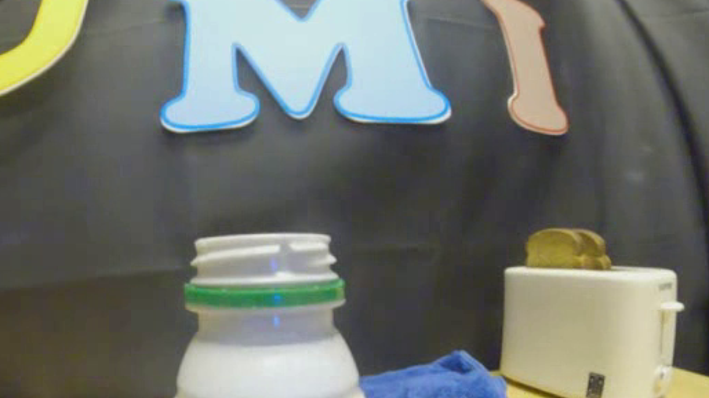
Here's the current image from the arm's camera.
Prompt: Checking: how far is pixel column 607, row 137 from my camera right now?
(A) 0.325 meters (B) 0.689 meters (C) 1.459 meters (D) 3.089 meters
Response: B

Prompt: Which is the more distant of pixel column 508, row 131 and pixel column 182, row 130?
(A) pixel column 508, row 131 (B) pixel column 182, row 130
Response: A

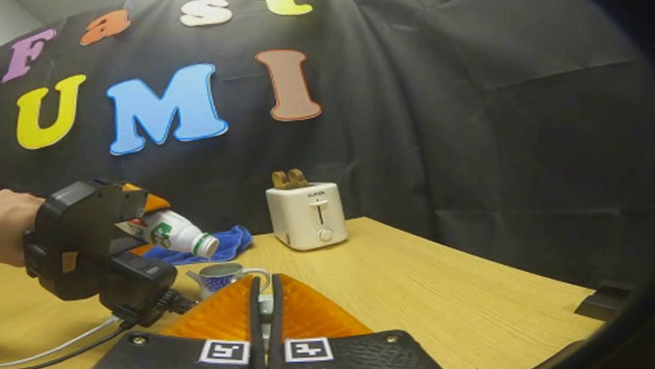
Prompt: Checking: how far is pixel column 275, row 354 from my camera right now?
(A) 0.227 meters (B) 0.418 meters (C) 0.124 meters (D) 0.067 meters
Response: D

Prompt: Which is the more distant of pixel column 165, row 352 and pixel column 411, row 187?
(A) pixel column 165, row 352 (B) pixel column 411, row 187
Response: B

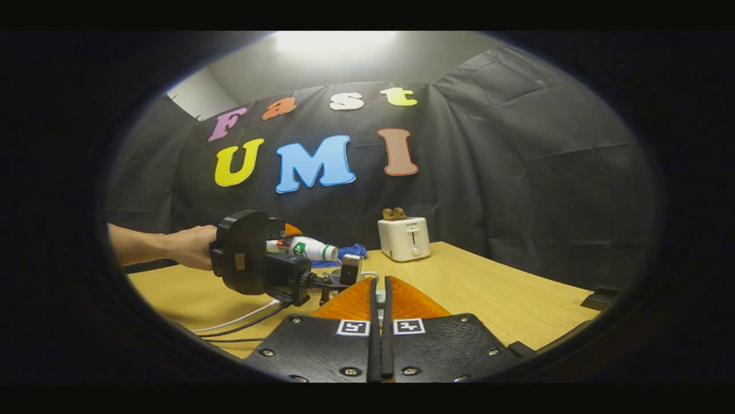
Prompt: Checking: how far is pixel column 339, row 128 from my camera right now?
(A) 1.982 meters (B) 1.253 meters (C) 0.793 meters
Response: C

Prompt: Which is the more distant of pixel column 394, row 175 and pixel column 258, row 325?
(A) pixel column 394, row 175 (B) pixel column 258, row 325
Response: A

